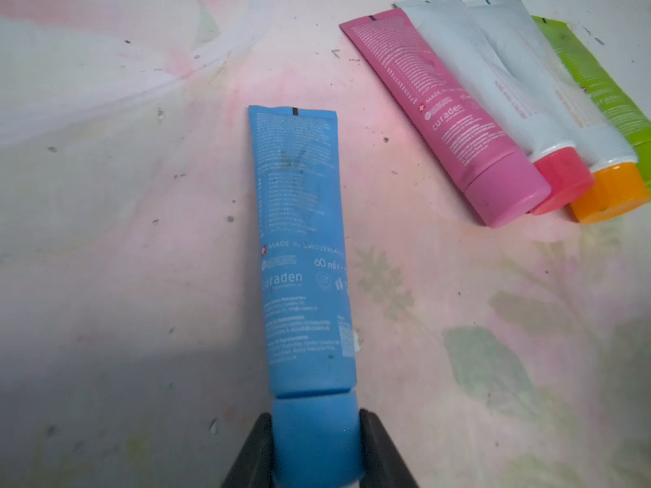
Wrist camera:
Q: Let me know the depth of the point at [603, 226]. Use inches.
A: approximately 6.5 in
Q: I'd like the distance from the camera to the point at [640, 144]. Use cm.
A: approximately 15.3 cm
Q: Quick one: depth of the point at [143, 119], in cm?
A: approximately 13.0 cm
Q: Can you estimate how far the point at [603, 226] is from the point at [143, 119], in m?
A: approximately 0.255 m
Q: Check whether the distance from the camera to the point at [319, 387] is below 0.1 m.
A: yes
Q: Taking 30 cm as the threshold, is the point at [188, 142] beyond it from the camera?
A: no
